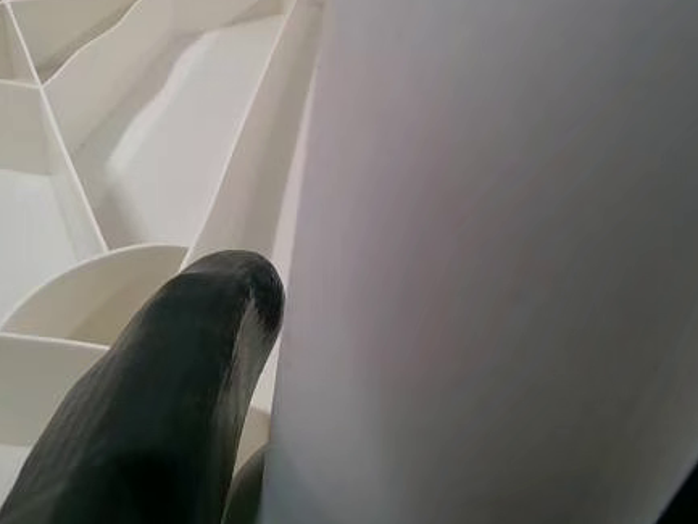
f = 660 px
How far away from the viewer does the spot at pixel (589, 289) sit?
Around 2in.
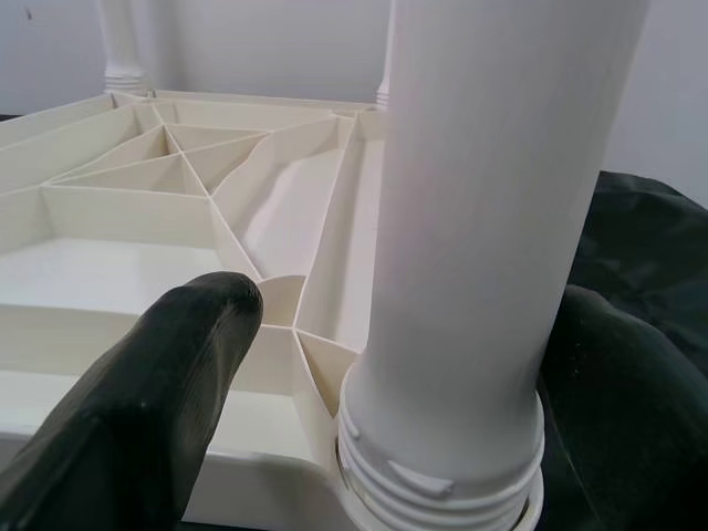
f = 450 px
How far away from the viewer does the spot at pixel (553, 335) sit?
Around 3in.
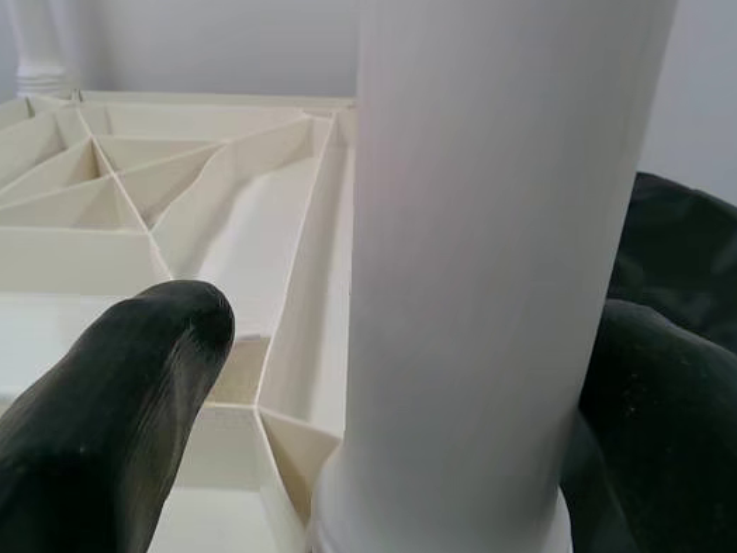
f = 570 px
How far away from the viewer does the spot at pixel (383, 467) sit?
Around 3in.
